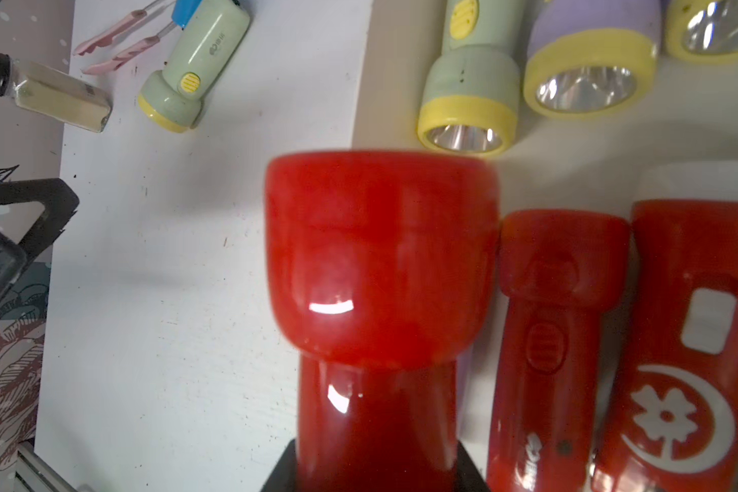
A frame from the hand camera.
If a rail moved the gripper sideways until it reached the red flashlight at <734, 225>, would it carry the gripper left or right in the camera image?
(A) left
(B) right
(B) right
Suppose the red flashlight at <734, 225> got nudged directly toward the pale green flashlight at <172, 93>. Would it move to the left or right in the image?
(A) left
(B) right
(A) left
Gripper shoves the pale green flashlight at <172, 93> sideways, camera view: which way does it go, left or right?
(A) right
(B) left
(B) left
